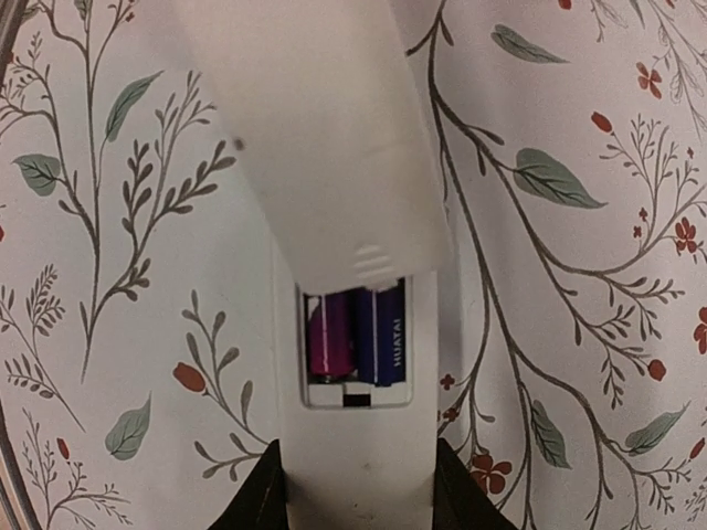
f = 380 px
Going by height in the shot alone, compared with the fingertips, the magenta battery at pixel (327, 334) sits higher.
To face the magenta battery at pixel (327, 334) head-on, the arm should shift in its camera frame up.
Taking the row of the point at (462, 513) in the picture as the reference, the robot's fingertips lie above it.
